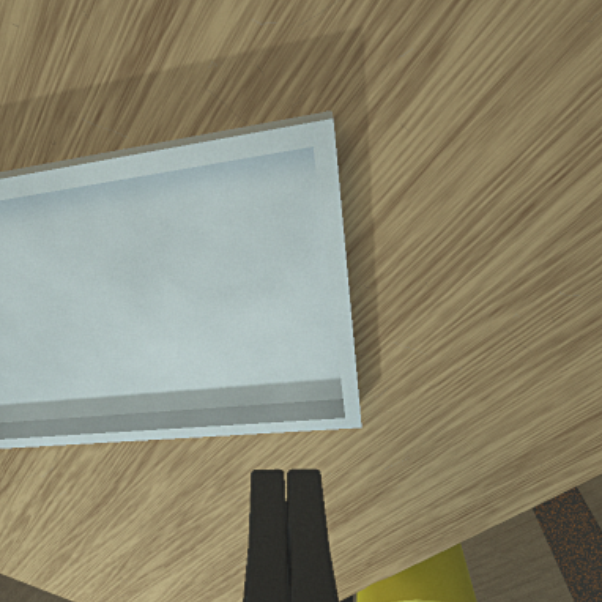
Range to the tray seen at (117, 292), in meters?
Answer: 0.193 meters
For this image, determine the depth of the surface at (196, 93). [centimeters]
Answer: 15.6 centimeters
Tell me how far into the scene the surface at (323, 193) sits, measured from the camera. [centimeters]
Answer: 15.5 centimeters
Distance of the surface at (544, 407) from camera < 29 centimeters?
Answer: yes
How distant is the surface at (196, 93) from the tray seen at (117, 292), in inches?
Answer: 3.6 inches
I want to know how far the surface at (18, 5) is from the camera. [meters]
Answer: 0.143 meters
